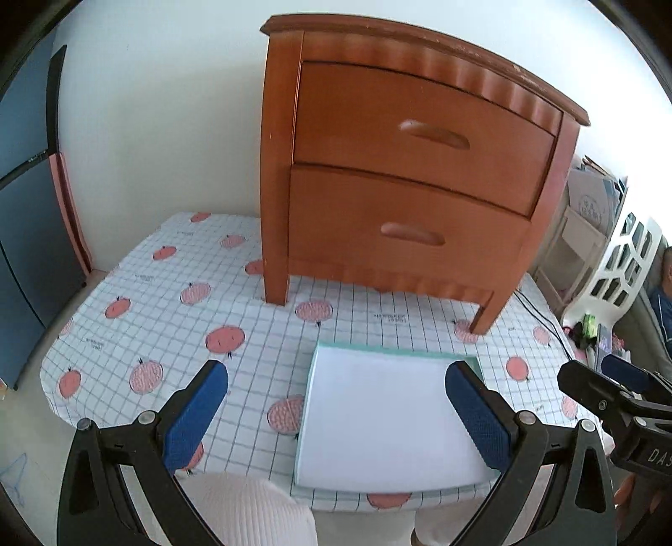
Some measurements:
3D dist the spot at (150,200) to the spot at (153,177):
9.6 cm
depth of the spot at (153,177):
67.3 cm
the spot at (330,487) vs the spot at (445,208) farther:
The spot at (445,208)
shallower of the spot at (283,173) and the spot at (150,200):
The spot at (283,173)
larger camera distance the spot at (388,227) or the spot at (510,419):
The spot at (388,227)
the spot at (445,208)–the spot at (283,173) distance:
23.9 cm
